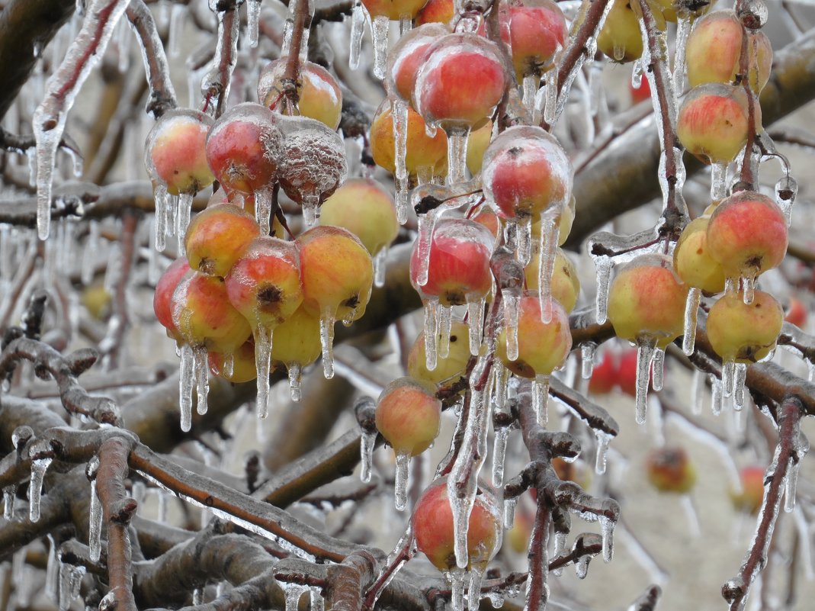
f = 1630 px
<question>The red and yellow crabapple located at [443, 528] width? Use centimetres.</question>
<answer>about 3.2 cm</answer>
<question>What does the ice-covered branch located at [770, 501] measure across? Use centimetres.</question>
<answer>about 1.0 cm</answer>
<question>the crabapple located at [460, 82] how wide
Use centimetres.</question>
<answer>about 3.2 cm</answer>
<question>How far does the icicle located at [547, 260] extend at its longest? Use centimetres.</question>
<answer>about 3.7 cm</answer>
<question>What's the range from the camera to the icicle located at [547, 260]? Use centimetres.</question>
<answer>about 52.4 cm</answer>
